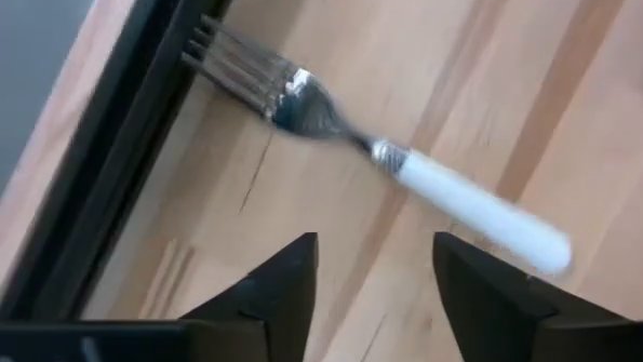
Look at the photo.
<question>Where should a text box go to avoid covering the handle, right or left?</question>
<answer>Left.</answer>
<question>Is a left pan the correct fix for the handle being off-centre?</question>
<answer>No.</answer>
